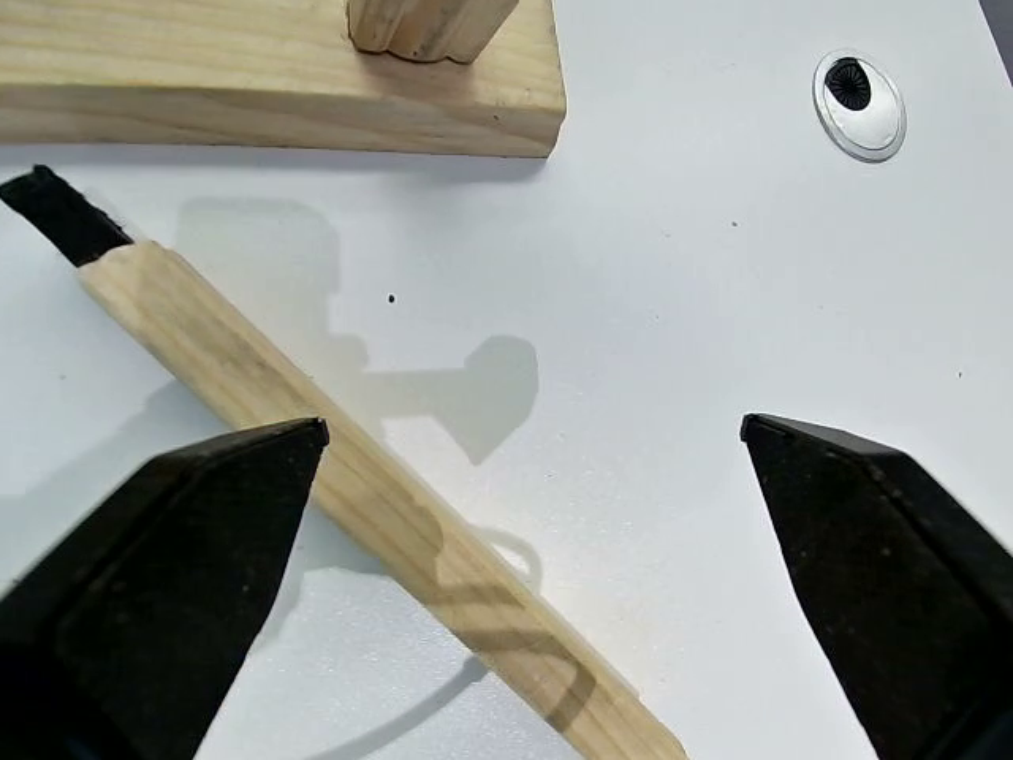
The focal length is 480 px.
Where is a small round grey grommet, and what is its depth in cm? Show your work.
Pixel: (855, 100)
Edges: (833, 52), (886, 158)
Apparent span = √((886 − 833)² + (158 − 52)²) = 119 px
Physical span ≈ 5.9 cm
Distance = focal length × physical span / apparent span = 480 × 5.9 / 119 = 23.8 cm
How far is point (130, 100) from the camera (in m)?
0.133
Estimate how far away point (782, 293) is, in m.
0.216
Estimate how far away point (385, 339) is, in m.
0.163
